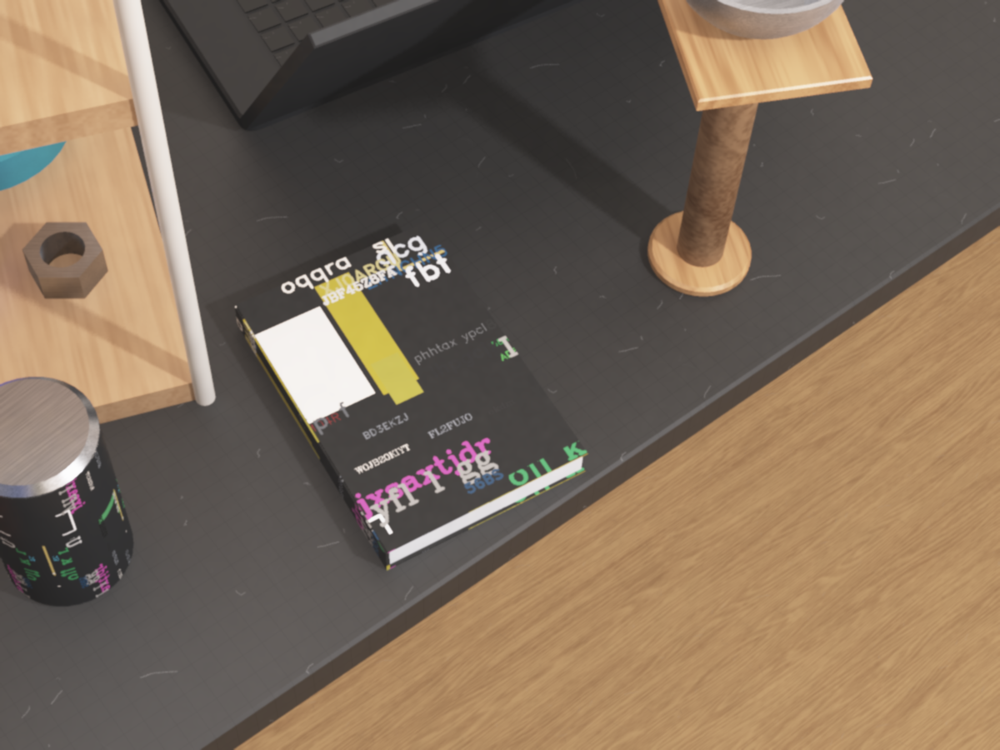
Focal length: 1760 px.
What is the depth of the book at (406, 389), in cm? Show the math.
Physical span ~ 12.5 cm
Edge pixels: (312, 447), (502, 332)
Apparent span = sqrt((502 - 312)**2 + (447 - 332)**2) = 222 px
Distance = focal length * physical span / apparent span = 1760 * 12.5 / 222 = 99.1 cm
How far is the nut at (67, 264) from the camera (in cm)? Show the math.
Physical span ~ 4.8 cm
Edge pixels: (45, 224), (86, 296)
Apparent span = sqrt((86 - 45)**2 + (296 - 224)**2) = 83 px
Distance = focal length * physical span / apparent span = 1760 * 4.8 / 83 = 101.8 cm
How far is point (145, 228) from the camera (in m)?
1.01
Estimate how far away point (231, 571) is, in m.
0.92
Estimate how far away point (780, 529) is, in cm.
194.7
